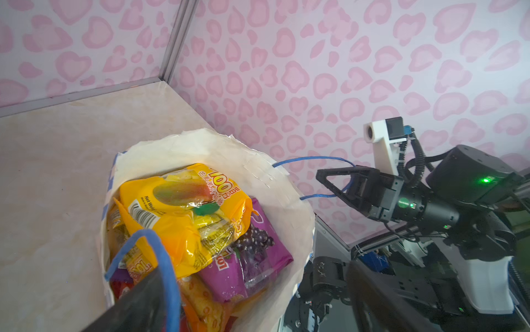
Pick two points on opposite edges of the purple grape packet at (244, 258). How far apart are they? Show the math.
Physical size: about 13.1 cm
Edges: (212, 291), (273, 229)
Size in pixels = sqrt((273 - 212)^2 + (291 - 229)^2) = 87 px
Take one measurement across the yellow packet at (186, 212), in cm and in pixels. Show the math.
Physical size: about 13.9 cm
Edges: (153, 176), (222, 250)
Size in pixels = sqrt((222 - 153)^2 + (250 - 176)^2) = 101 px
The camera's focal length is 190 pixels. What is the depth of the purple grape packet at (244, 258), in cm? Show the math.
Distance from the camera = focal length * physical size / size in pixels = 190 * 13.1 / 87 = 28.6 cm
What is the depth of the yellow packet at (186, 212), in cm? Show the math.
Distance from the camera = focal length * physical size / size in pixels = 190 * 13.9 / 101 = 26.1 cm
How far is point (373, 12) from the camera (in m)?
0.463
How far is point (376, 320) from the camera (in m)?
0.075
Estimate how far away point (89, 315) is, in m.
0.284
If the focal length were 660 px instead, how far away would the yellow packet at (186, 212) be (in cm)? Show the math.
Distance from the camera = focal length * physical size / size in pixels = 660 * 13.9 / 101 = 90.8 cm
